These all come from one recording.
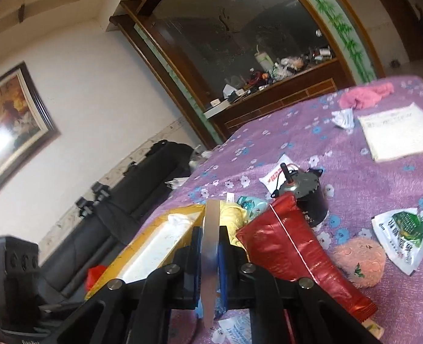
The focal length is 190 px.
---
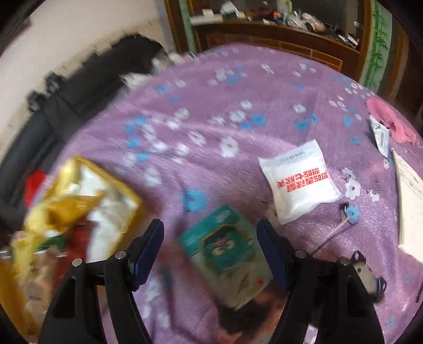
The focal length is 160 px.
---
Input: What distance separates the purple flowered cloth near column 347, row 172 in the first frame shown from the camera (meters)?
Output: 0.24m
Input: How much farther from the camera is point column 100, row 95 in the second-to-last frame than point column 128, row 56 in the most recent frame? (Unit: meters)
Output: 0.64m
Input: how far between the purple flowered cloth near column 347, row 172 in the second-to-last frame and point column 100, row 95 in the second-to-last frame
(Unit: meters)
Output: 1.94m
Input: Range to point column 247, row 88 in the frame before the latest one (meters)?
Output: 1.38m
